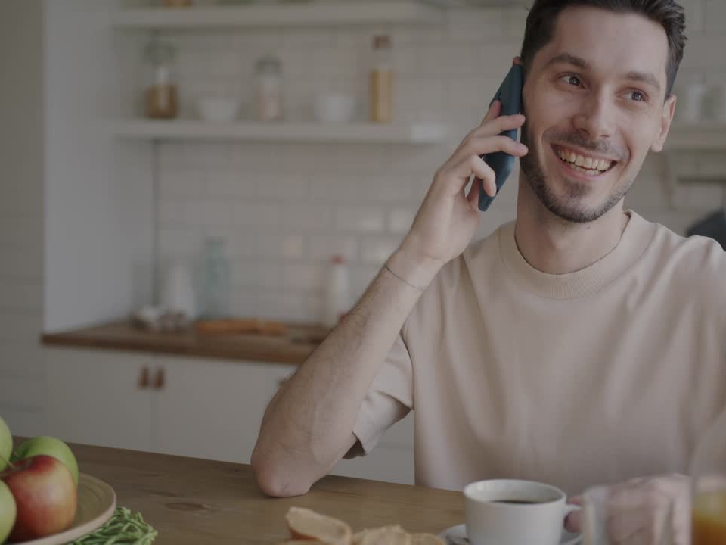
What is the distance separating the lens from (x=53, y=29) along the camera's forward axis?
370cm

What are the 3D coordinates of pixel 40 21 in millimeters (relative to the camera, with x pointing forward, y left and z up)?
(3659, 1157, 899)

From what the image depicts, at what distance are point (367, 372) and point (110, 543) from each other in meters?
0.55

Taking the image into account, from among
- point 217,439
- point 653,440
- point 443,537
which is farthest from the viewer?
point 217,439

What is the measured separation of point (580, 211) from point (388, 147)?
2187 mm

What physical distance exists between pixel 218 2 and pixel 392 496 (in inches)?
120

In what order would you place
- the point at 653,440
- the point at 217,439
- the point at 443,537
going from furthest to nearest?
the point at 217,439 → the point at 653,440 → the point at 443,537

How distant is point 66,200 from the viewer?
3.81 m

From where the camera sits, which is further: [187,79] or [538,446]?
[187,79]

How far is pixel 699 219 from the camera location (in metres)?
3.50

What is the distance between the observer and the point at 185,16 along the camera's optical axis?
12.8 ft

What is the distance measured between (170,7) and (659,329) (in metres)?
2.82

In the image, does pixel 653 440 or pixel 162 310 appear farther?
pixel 162 310

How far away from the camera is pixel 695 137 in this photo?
10.8 feet

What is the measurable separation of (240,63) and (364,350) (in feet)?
8.80

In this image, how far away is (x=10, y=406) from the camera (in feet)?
12.6

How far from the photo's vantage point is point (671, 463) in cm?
167

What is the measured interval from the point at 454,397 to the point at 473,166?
0.43 m

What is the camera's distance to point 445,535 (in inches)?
51.7

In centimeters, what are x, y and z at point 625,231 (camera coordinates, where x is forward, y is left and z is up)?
(182, -47, 7)

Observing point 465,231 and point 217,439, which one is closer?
point 465,231

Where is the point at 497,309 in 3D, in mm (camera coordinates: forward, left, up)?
(1816, -243, -67)

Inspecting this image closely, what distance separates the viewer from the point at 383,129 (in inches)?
143
